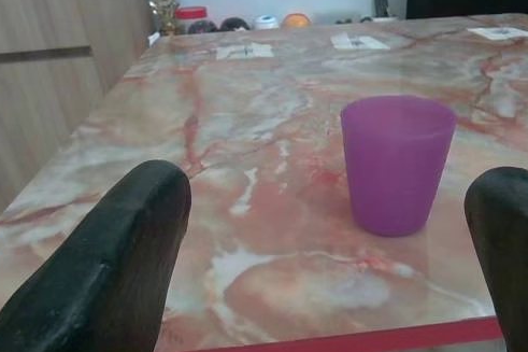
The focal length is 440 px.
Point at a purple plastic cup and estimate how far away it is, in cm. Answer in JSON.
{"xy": [393, 174], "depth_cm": 26.3}
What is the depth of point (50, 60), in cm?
96.4
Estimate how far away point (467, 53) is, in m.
0.724
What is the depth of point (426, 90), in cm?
56.7
